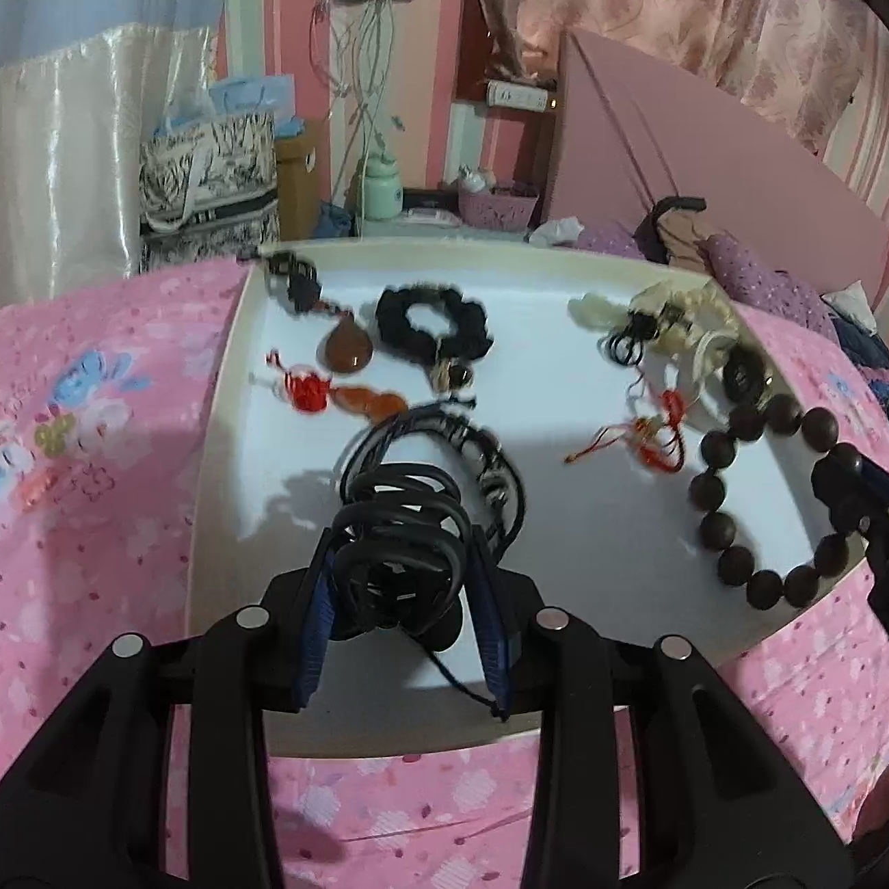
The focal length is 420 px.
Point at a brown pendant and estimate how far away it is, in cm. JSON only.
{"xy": [349, 347], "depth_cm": 20.5}
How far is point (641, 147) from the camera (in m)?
0.727
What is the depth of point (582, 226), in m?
0.830
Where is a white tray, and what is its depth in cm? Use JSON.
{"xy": [607, 548], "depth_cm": 15.9}
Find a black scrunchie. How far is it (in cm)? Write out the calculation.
Position in the image: (470, 340)
Endpoints: (378, 331), (485, 321)
Apparent size = sqrt((485 - 378)^2 + (331 - 321)^2) = 107 px
True size ≈ 5.7 cm
Depth = focal length * true size / apparent size = 420 * 5.7 / 107 = 22.4 cm
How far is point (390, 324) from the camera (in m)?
0.209
